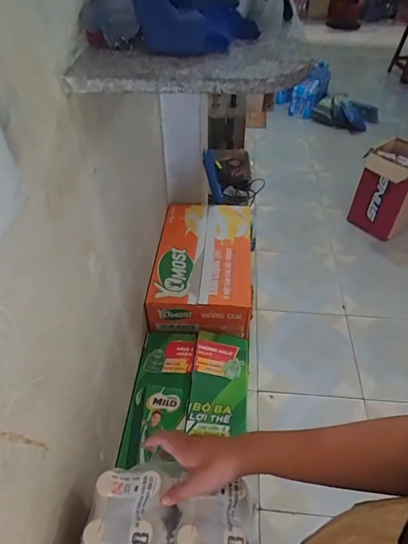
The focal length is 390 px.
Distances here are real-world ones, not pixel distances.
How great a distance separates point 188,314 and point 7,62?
0.70 meters

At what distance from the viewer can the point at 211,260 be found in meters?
1.07

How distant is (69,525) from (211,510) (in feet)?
0.70

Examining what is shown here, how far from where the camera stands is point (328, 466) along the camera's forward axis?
45.3cm

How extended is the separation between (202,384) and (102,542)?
428 mm

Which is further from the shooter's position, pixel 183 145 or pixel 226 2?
pixel 183 145

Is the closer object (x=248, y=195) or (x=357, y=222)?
(x=248, y=195)

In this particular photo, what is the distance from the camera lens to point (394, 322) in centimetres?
174.1

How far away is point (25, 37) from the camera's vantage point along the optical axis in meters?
0.37

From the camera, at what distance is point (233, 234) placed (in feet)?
3.72

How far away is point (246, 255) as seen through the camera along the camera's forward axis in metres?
1.10

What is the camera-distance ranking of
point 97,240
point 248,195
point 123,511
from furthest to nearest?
1. point 248,195
2. point 97,240
3. point 123,511

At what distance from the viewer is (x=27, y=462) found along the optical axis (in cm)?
41.6

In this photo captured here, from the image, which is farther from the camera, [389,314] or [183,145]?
[389,314]

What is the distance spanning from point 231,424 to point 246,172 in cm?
108.0

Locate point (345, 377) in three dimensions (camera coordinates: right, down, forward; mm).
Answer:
(586, 434, 1599)

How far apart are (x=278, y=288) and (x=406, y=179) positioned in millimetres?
840

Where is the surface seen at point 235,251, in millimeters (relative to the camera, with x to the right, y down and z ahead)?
(88, -57, 1090)

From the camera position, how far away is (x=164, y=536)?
1.638 feet

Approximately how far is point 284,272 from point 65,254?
1.51m

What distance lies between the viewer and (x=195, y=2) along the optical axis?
1.683 feet

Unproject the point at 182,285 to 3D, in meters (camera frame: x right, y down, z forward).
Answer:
(-0.056, 0.036, 1.007)

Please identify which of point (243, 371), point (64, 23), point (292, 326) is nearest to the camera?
point (64, 23)
